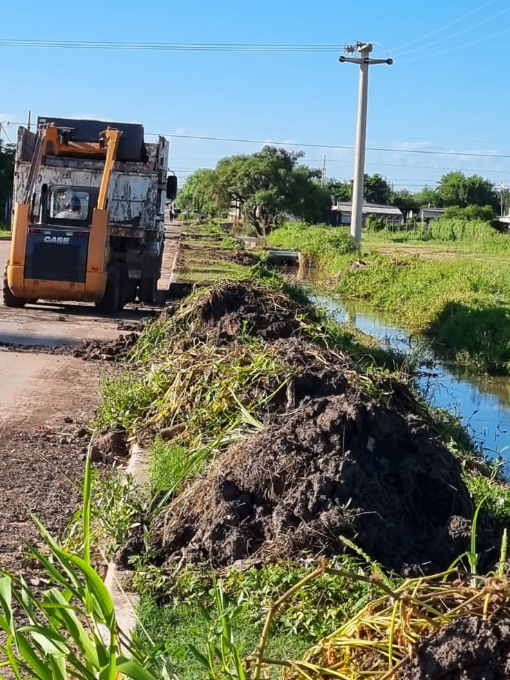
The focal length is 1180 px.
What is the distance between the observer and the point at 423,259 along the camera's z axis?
41.0 metres

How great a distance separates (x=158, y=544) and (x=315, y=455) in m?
0.92

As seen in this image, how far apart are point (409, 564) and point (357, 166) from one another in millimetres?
36641

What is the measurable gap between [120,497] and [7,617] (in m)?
3.72

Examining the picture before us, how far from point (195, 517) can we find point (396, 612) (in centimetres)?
251

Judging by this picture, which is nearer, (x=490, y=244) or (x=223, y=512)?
(x=223, y=512)

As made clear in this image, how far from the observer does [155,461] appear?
7348 mm

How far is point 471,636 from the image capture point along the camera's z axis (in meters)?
3.38

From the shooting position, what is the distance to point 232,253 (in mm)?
41913

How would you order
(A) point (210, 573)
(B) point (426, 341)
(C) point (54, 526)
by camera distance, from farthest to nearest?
(B) point (426, 341) > (C) point (54, 526) > (A) point (210, 573)

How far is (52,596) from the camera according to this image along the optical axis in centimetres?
312

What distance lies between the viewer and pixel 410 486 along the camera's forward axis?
6.37 meters

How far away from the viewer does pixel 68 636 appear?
13.5ft

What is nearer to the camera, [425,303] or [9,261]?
[9,261]

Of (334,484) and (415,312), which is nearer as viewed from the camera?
(334,484)

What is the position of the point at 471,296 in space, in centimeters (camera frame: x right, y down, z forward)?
(479, -98, 2638)

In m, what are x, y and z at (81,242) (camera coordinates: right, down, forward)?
(-2.76, -1.56, 18.67)

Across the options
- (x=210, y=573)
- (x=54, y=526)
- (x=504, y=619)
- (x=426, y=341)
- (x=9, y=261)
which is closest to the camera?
(x=504, y=619)

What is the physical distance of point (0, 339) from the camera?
16073 mm

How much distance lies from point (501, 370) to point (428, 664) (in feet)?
54.7

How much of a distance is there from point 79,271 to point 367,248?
3551 cm

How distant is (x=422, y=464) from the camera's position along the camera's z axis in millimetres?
6563

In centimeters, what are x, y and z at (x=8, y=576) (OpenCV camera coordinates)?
(-62, 59, 297)
